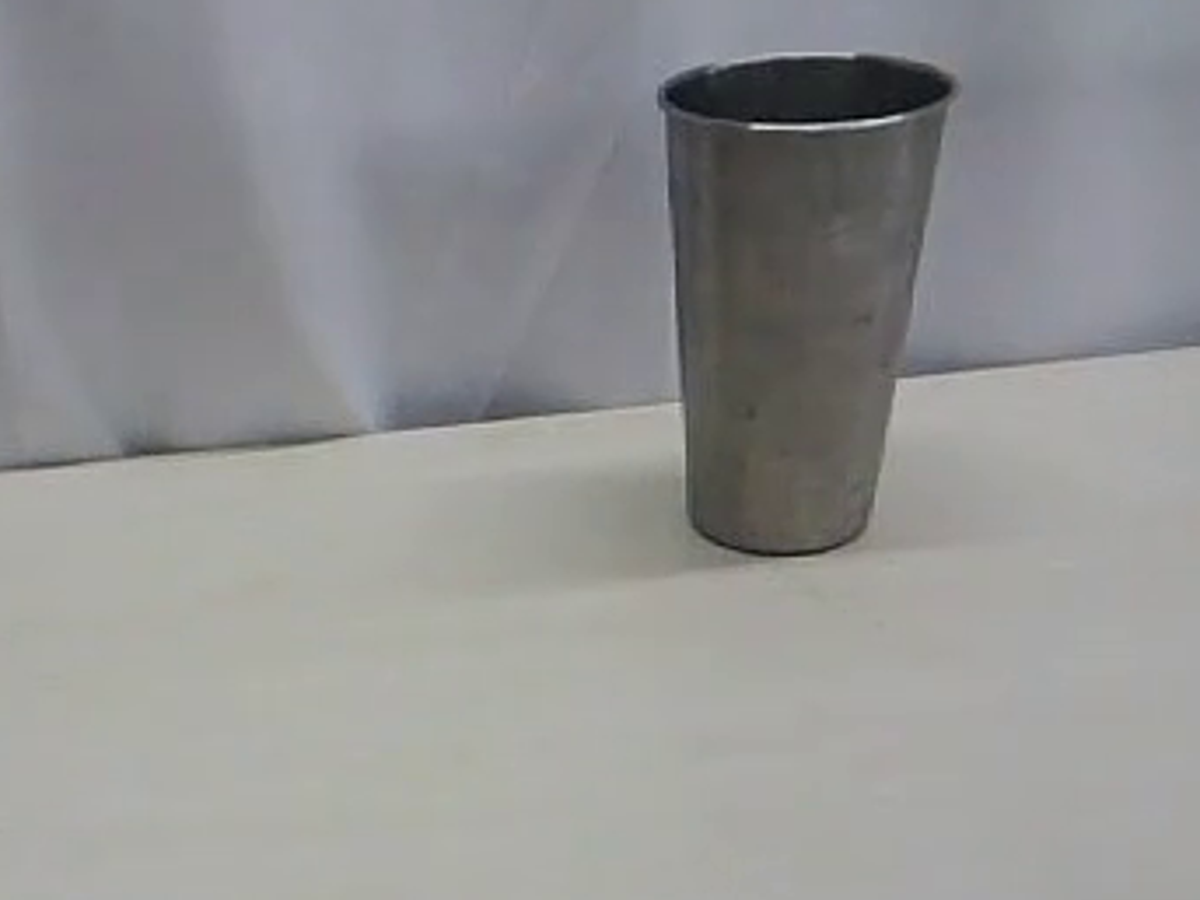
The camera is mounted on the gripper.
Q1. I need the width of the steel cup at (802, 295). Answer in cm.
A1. Best guess: 7.1 centimeters.

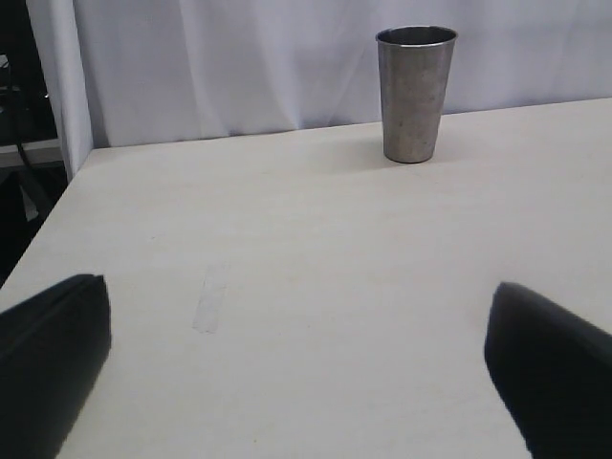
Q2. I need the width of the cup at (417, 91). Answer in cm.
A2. Best guess: 7.1 centimeters.

